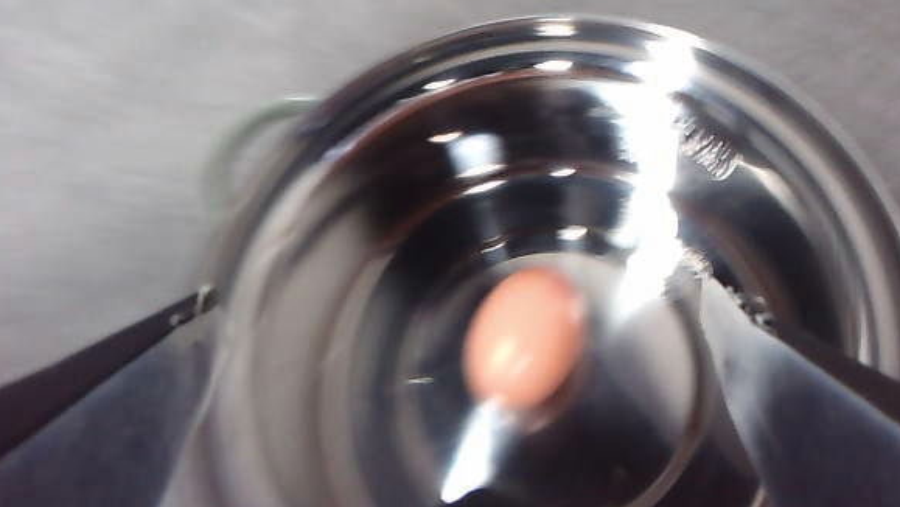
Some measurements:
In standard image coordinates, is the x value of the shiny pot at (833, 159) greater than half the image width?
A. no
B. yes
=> B
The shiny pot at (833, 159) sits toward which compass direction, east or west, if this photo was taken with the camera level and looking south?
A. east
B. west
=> B
